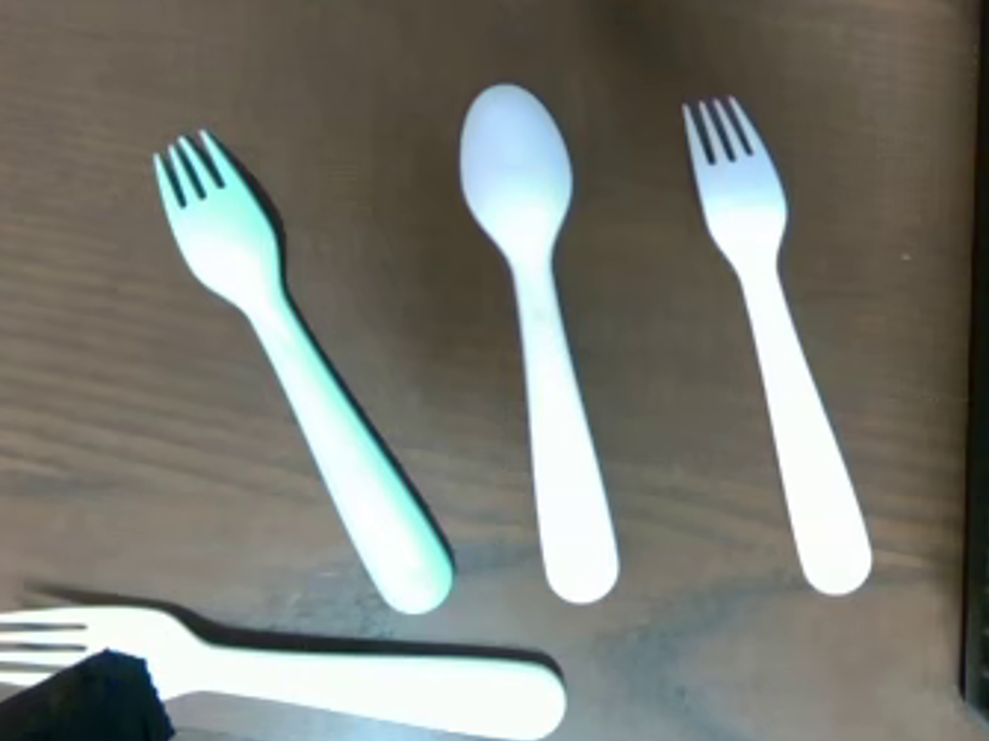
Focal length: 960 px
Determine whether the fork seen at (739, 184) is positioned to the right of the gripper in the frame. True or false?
true
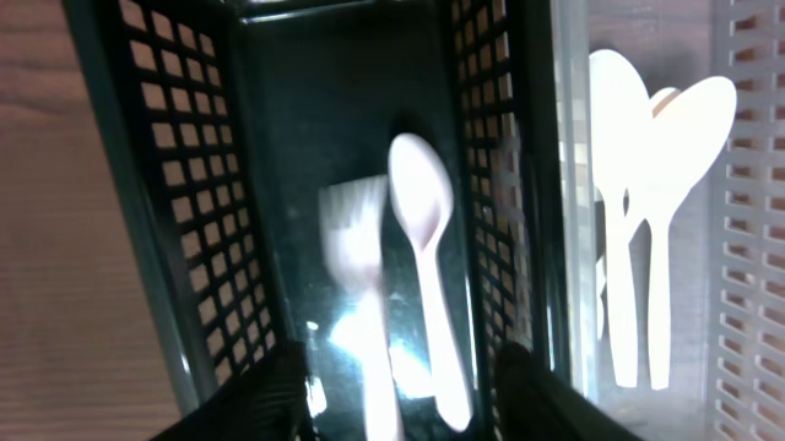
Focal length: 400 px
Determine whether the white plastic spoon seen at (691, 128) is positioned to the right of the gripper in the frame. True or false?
true
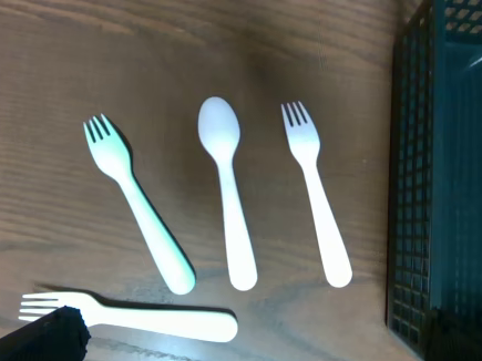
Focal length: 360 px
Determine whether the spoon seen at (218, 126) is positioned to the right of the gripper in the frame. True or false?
false
